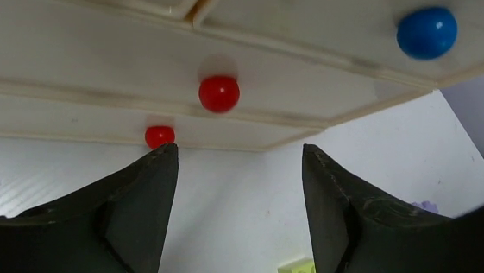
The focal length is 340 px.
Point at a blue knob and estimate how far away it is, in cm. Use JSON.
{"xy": [425, 32], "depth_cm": 11.1}
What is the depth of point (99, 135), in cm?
21.8
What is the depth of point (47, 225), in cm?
5.7
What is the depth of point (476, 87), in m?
0.567
